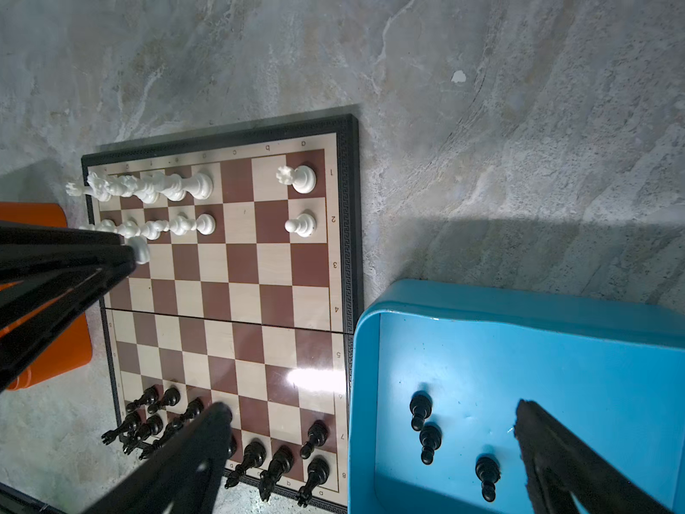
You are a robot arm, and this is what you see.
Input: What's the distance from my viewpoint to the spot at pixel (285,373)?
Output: 24.1 centimetres.
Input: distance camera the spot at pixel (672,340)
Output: 10.6 centimetres.
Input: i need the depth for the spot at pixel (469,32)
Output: 17.0 centimetres.
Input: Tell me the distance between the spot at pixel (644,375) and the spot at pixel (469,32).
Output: 21.8 centimetres.
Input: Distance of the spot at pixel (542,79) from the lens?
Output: 15.7 centimetres.
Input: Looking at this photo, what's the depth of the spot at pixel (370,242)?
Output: 21.4 centimetres.
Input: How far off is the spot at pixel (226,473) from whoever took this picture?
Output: 28.5 centimetres.
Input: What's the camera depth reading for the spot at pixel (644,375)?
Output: 15.1 centimetres.
